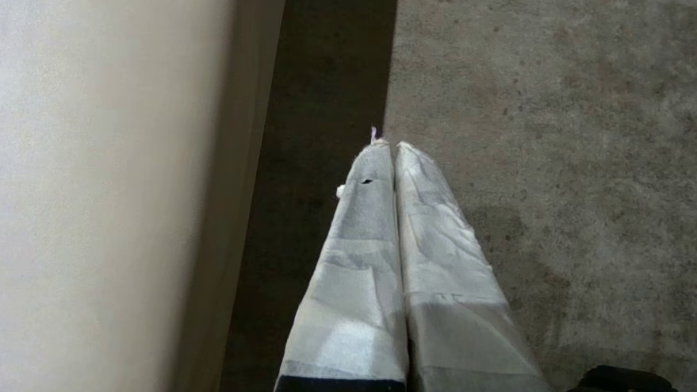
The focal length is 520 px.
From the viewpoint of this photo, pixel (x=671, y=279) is 64.5 cm away.
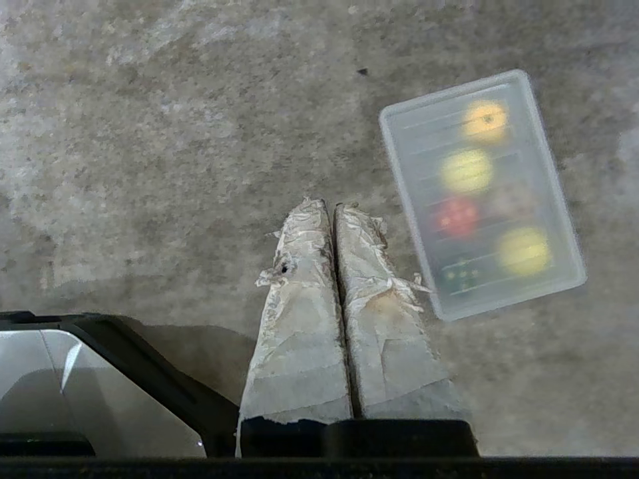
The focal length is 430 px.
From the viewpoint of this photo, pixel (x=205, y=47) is 61.1 cm away.
